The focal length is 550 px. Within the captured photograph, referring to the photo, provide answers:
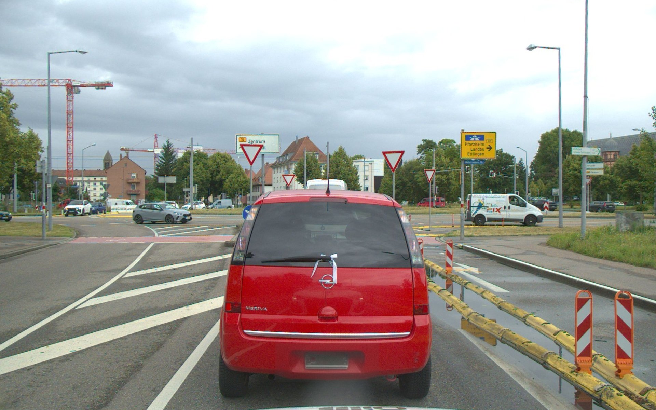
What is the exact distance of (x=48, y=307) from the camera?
27.7 ft

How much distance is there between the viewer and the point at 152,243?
2168 centimetres

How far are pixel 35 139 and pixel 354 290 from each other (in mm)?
34630

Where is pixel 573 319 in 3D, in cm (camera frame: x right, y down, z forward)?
(326, 153, 750)

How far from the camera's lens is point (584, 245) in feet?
52.3

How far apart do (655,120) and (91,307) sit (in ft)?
75.7

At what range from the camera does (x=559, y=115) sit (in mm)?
30498

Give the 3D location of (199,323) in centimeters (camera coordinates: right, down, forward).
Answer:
(-169, 146, 694)

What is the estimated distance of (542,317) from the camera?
722cm

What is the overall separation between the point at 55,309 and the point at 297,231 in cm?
564

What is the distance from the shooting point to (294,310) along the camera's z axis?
12.7 feet

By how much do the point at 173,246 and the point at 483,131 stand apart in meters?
13.4

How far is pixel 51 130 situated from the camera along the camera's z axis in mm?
30983

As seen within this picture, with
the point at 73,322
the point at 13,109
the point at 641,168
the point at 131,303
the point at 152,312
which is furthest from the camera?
the point at 13,109

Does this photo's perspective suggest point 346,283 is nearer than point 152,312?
Yes

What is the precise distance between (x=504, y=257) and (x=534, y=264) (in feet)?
6.14

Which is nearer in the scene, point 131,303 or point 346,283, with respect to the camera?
point 346,283

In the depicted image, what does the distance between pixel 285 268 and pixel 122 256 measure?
548 inches

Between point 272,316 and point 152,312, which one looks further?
point 152,312

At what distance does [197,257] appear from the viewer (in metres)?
15.6

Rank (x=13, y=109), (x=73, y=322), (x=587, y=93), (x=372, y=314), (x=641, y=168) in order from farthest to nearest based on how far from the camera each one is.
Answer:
(x=13, y=109)
(x=641, y=168)
(x=587, y=93)
(x=73, y=322)
(x=372, y=314)

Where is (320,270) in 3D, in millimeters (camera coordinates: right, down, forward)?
(-86, 461, 3890)

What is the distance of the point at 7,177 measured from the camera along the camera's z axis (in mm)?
33604
